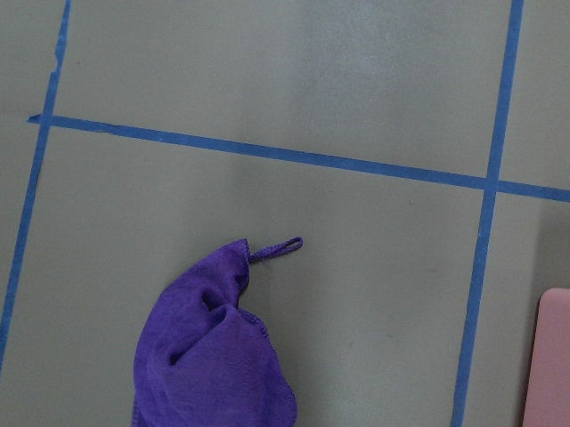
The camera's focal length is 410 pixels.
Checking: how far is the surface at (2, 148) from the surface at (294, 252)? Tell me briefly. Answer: Looks like 11.4in.
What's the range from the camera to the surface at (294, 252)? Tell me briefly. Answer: Somewhere near 14.0in.
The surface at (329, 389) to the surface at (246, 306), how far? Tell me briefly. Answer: Best guess: 3.9in.
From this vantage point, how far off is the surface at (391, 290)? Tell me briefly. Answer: I'd estimate 13.6in.
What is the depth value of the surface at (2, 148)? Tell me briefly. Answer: It's about 15.1in away.
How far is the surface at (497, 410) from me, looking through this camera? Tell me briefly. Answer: The camera is 13.1in from the surface at (497, 410).
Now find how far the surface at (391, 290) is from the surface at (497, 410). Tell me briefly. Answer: My estimate is 5.0in.
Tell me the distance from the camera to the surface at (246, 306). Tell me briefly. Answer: Somewhere near 14.1in.
